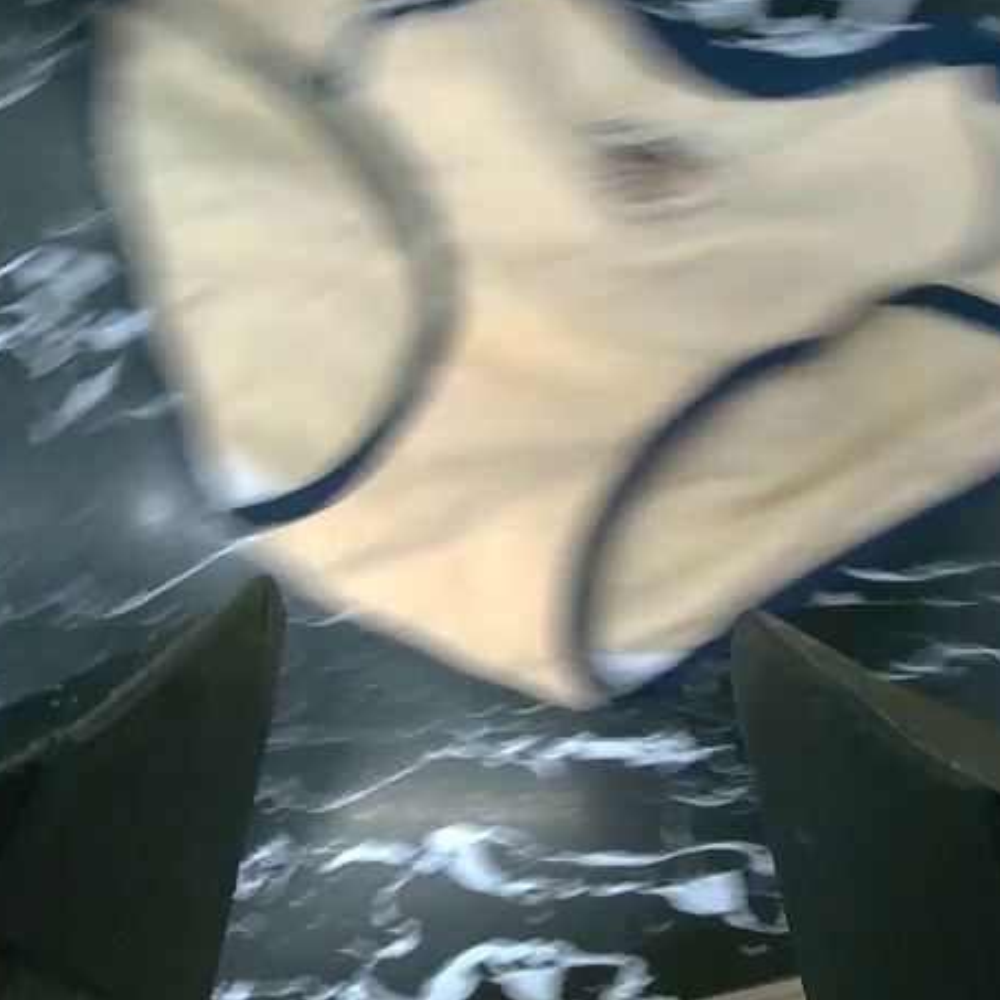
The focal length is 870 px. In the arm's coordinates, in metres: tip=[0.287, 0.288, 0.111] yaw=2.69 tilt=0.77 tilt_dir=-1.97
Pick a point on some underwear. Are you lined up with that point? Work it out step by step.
Underwear: at (586, 307)
Going straight down, the gripper lands at: (523, 550)
Gap right in the picture ≈ 0.018 m
Gap up in the picture ≈ 0.066 m
Picture right, in the arm's axes = (cos(yaw), sin(yaw)) = (cos(2.69), sin(2.69)) = (-0.900, 0.436)
Picture up, in the arm's axes = (-sin(yaw), cos(yaw)) = (-0.436, -0.900)
Move = gap right · picture right + gap up · picture up = 0.018 · (-0.900, 0.436) + 0.066 · (-0.436, -0.900) = (-0.045, -0.052) m
New position = tip + move = (0.287, 0.288) + (-0.045, -0.052) = (0.242, 0.236) m
Length of the move = √((-0.045)² + (-0.052)²) = 0.069 m
Lined up (within 0.02 m)? 0.069 ≥ 0.02, so no
